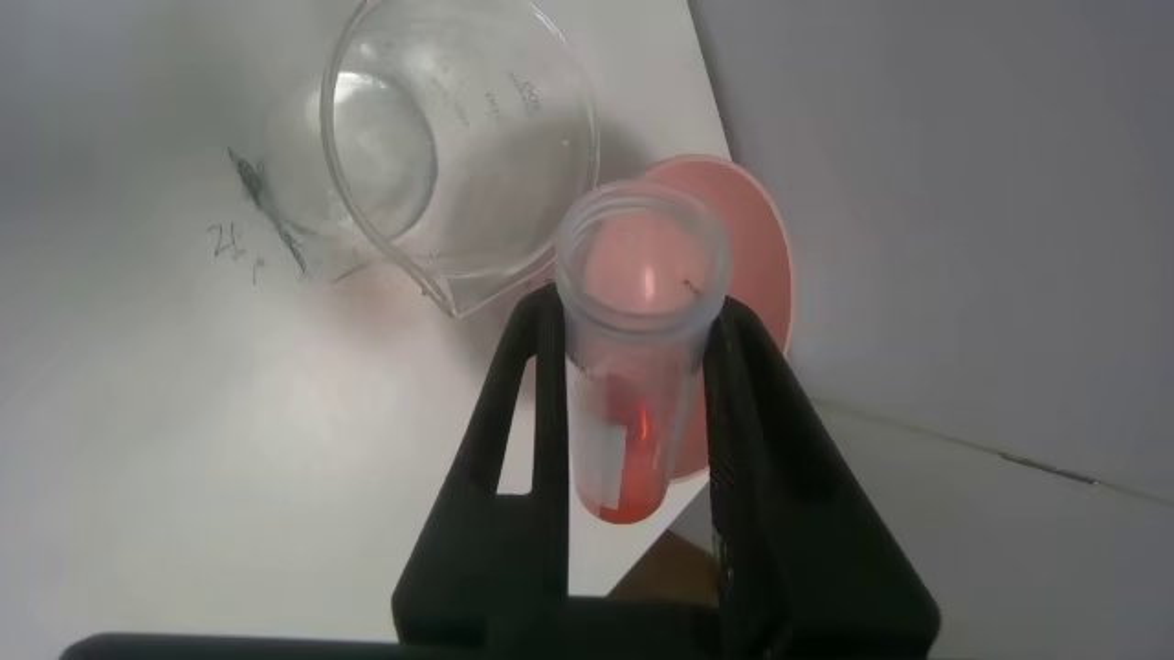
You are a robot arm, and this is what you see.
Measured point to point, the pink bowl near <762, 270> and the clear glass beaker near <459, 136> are 6 inches apart.
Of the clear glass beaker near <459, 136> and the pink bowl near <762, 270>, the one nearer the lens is the clear glass beaker.
